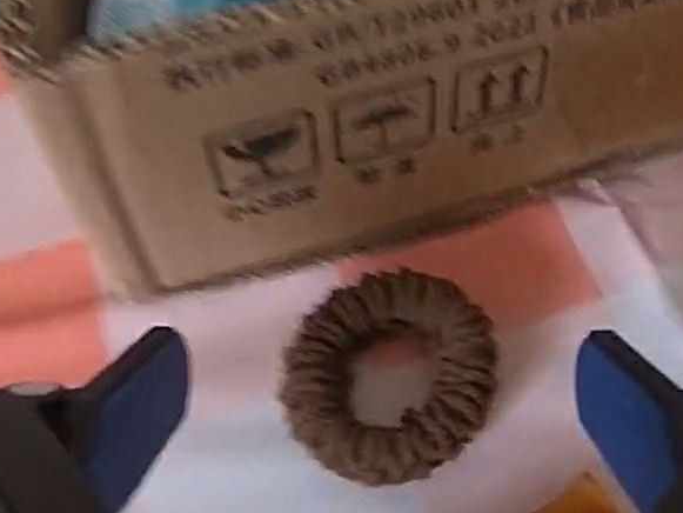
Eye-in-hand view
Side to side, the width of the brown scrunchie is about two inches.
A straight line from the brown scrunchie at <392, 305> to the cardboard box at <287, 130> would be two inches long.
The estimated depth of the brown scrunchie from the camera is seven inches.
